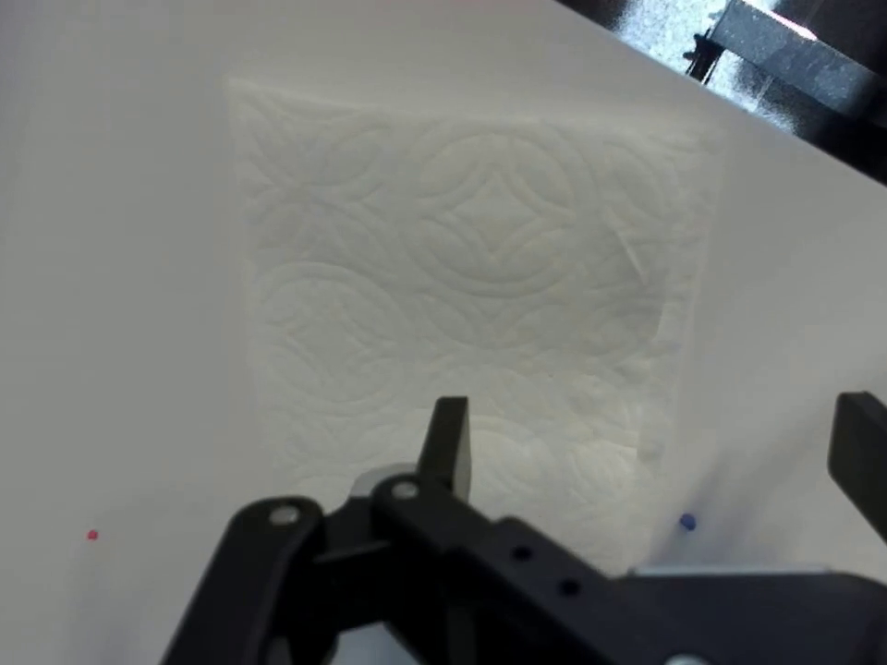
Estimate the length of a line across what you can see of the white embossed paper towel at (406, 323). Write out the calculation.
True span ≈ 14.6 cm
Edge pixels: (249, 304), (676, 356)
Span in pixels = sqrt((676 - 249)^2 + (356 - 304)^2) = 430 px
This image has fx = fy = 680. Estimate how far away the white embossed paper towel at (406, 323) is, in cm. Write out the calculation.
Distance from the camera = focal length * true span / span in pixels = 680 * 14.6 / 430 = 23.1 cm
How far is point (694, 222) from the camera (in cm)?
20.8
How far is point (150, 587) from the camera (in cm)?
29.6
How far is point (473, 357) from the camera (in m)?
0.233
